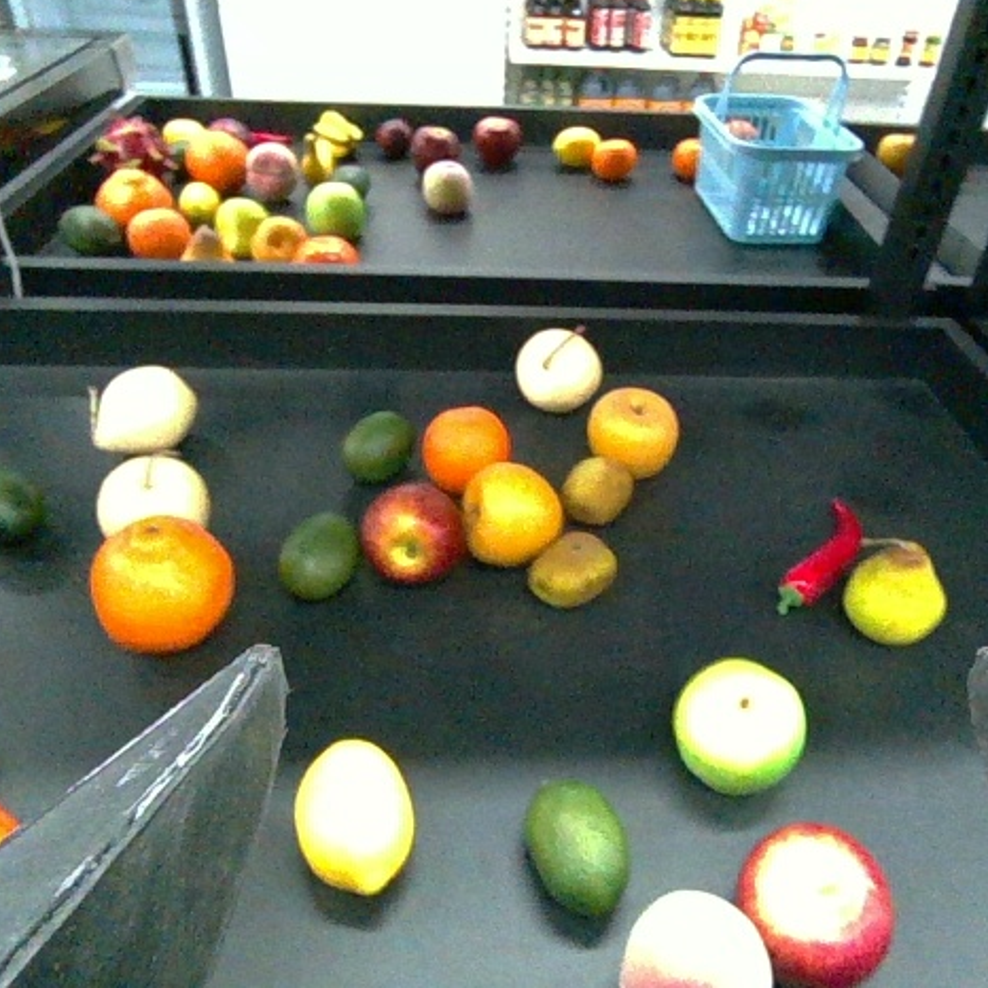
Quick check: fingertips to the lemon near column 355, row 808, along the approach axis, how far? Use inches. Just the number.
9.7
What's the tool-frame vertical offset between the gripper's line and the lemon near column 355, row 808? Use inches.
down: 12.9
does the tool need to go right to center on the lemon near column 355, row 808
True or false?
false
